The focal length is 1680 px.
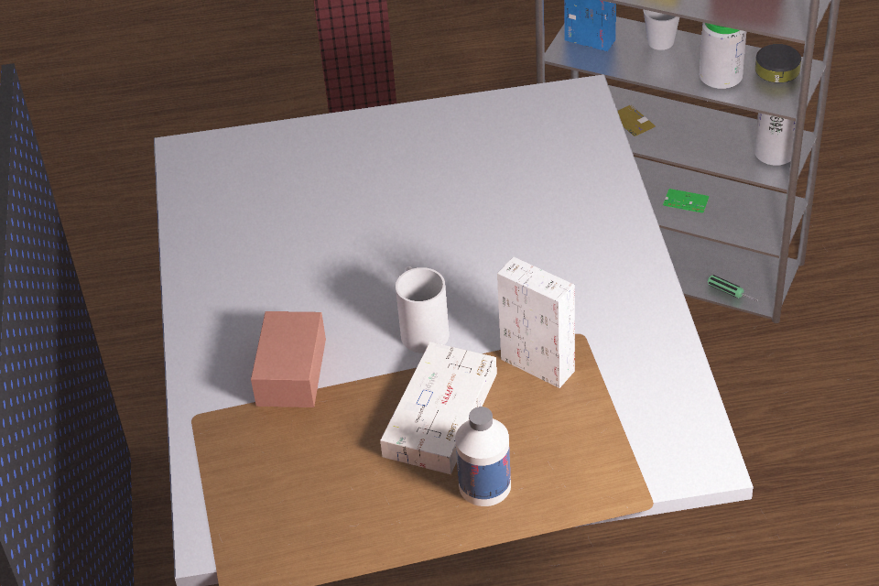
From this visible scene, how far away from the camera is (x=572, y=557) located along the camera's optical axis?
3.103m

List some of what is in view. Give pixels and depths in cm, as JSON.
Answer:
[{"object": "bottle", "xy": [482, 459], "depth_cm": 213.5}]

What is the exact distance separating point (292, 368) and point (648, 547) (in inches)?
41.45

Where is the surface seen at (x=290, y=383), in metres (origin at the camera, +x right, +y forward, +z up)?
(-0.205, 2.308, -0.124)

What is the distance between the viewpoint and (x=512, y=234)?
2566 millimetres

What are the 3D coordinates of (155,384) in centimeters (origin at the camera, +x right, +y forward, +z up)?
(-58.7, 346.8, -18.8)

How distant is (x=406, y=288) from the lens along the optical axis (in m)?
2.392

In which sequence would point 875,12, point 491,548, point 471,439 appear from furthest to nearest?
point 875,12
point 491,548
point 471,439

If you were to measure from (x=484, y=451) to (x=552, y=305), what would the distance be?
0.752 ft

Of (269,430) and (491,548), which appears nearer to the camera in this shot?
(269,430)

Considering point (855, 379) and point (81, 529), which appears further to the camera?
point (855, 379)

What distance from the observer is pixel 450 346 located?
2359mm

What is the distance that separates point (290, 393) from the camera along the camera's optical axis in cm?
232.3

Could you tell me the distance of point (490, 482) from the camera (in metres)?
2.169

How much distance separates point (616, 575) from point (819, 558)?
0.373 metres

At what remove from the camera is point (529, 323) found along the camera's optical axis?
7.507ft

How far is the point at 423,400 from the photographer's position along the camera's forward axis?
7.517ft

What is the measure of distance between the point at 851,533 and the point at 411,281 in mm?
1168
